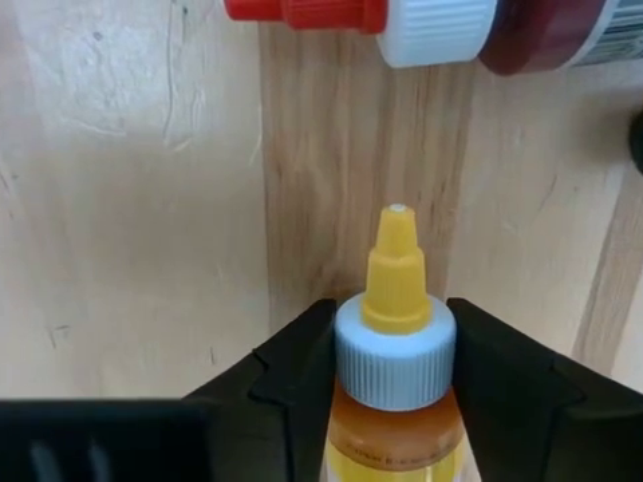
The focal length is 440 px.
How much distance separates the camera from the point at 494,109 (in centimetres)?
9.5

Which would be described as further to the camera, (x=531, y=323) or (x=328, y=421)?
(x=531, y=323)

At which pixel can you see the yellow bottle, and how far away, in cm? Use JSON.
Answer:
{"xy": [393, 336], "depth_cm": 8.8}

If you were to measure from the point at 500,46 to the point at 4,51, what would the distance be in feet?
0.29

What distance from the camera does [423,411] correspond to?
3.56 inches

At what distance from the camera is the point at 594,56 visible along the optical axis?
0.220ft

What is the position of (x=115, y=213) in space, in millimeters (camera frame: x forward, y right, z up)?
(99, -45, 6)

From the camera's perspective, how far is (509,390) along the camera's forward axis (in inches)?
2.75

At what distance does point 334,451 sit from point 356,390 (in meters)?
0.02

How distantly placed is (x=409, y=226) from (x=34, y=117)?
0.253 feet

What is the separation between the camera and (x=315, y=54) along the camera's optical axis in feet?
0.29

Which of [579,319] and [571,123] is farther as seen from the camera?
[579,319]

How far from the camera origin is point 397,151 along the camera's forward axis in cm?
9.8

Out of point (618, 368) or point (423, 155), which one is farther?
point (618, 368)

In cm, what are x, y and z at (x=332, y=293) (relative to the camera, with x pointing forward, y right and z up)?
(11.2, 0.3, -1.4)

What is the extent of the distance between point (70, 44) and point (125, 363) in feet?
0.25

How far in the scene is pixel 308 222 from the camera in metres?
0.10

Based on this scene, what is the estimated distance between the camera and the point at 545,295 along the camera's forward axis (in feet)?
0.39
